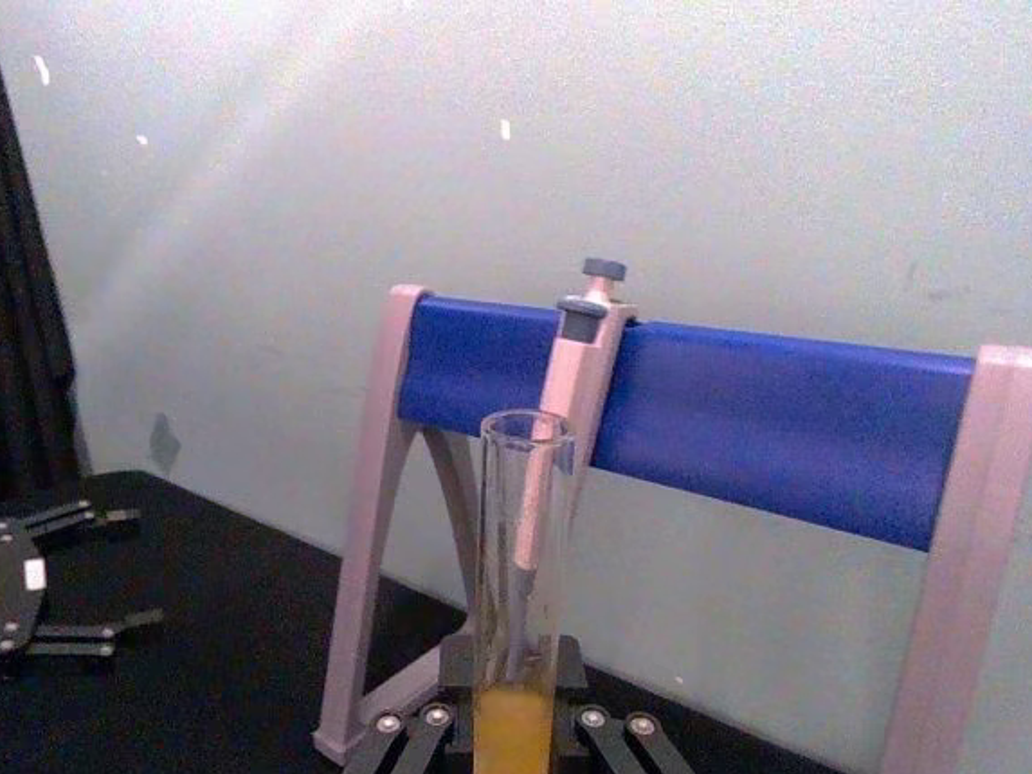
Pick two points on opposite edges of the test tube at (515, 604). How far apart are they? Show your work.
Physical size ≈ 1.5 cm
Edges: (477, 603), (560, 606)
Size in pixels = √((560 - 477)² + (606 - 603)²) = 83 px
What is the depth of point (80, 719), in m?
0.449
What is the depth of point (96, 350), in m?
0.866
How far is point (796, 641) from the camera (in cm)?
41.4
